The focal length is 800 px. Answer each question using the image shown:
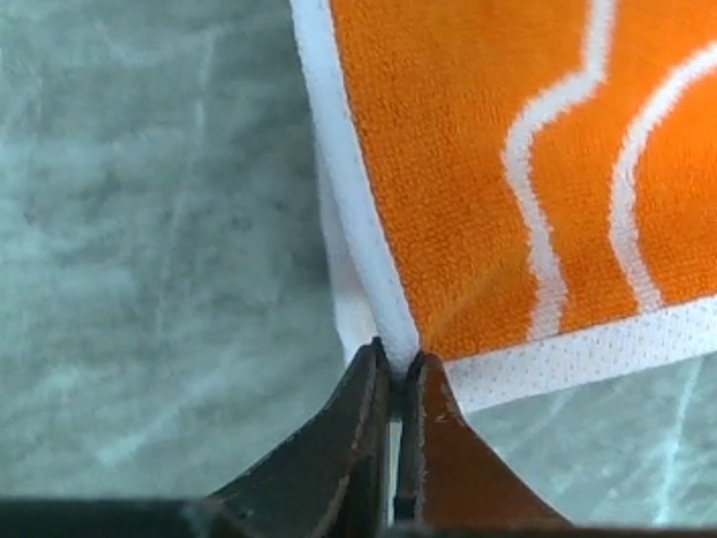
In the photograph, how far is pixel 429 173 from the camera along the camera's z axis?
5.86 inches

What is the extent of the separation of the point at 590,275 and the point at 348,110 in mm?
63

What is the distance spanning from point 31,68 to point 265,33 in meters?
0.037

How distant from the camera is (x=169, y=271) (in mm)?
160

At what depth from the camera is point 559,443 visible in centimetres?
23.4

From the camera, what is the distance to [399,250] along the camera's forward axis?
0.494ft

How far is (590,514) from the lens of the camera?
0.860 ft

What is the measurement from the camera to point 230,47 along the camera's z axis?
0.454 feet

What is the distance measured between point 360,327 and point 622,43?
0.267 ft

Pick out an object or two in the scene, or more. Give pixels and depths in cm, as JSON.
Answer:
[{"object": "orange towel", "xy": [665, 45], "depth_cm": 15.4}]

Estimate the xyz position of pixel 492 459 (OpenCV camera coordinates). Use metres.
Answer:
(0.016, 0.022, 0.091)

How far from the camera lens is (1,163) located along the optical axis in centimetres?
13.9

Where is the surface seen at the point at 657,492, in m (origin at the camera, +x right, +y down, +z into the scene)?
(0.105, 0.079, 0.269)

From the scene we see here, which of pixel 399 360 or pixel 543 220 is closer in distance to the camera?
pixel 399 360

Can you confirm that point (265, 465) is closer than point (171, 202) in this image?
Yes

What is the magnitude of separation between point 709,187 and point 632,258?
0.025 meters

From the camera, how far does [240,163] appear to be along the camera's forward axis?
151mm

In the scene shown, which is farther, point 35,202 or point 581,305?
point 581,305
